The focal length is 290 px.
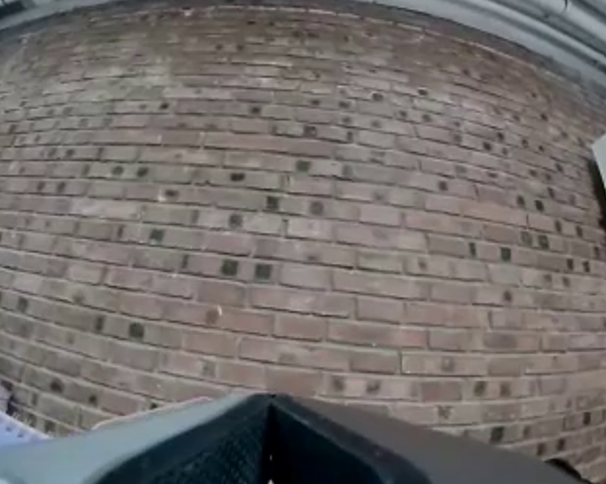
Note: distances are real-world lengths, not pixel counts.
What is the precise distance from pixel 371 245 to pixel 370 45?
77.3 centimetres

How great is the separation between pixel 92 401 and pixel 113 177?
581mm

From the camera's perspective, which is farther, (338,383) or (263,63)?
(263,63)

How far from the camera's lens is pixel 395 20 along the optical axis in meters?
1.046

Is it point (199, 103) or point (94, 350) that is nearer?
point (94, 350)

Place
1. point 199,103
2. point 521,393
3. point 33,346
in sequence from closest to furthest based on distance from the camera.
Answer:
1. point 33,346
2. point 521,393
3. point 199,103

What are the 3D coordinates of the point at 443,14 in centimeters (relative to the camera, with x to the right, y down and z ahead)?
(67.0, -104.3, 111.3)

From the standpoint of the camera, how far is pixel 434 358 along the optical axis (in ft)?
2.087

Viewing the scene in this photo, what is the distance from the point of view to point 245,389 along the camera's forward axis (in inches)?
22.70

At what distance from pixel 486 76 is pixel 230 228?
1129mm

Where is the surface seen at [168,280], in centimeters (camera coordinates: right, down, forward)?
(-31.2, 9.0, 63.2)

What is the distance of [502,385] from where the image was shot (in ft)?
2.060

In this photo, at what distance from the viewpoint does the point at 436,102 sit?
2.936 feet

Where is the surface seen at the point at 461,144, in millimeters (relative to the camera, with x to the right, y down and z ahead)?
(493, -300, 844)

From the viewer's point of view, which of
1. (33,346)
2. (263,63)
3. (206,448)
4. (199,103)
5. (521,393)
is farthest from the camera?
(263,63)

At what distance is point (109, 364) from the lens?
55.5cm

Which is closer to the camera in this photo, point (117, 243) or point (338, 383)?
point (338, 383)

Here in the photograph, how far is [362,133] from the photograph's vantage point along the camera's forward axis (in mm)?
816

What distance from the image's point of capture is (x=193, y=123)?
0.777m

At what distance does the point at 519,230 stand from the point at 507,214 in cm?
5.7

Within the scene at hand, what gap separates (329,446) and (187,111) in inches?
36.05

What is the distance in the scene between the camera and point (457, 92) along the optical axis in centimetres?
92.6

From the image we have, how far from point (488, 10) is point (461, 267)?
1.318m
